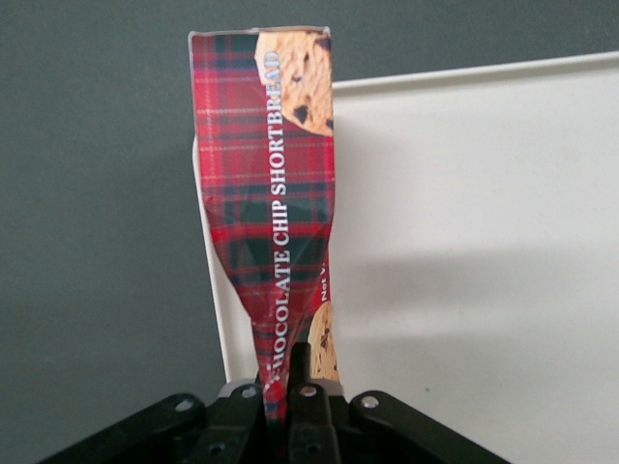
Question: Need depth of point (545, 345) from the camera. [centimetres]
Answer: 23

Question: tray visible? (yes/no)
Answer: Yes.

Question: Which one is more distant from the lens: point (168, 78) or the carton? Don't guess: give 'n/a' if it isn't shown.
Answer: point (168, 78)

